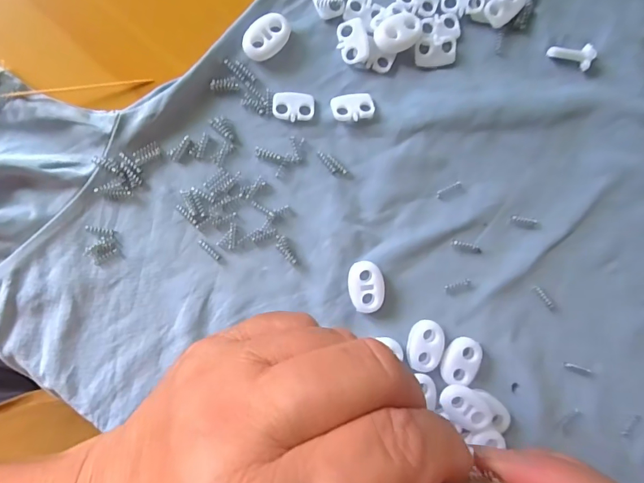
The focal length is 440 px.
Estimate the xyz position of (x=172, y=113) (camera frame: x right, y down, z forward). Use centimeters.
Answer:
(-6.5, -5.5, 18.0)

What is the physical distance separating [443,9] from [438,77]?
31 millimetres

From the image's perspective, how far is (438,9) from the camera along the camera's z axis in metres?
0.20

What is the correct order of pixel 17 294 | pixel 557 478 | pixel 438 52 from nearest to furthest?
pixel 557 478
pixel 17 294
pixel 438 52

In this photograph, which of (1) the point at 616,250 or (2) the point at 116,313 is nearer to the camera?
(2) the point at 116,313

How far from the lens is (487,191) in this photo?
0.682ft

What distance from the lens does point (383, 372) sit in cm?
11.2

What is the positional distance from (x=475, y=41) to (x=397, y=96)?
44 millimetres

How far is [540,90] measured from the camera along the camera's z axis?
209 millimetres

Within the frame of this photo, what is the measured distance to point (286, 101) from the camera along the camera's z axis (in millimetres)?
190

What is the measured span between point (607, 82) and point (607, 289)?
0.09 metres

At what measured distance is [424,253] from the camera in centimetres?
20.3

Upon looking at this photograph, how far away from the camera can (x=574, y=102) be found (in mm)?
211

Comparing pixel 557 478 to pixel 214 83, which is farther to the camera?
pixel 214 83

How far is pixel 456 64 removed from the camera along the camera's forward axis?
204 mm

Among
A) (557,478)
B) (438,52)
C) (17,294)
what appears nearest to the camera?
(557,478)

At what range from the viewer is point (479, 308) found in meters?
0.21

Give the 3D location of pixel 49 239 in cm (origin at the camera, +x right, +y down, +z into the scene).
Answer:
(-11.7, -0.1, 17.5)

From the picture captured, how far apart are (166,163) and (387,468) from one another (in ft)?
0.48

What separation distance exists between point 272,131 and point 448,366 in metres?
0.13

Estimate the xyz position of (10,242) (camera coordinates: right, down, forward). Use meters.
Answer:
(-0.133, 0.001, 0.172)

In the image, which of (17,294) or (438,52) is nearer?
(17,294)

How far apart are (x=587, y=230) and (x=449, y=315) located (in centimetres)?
7.5
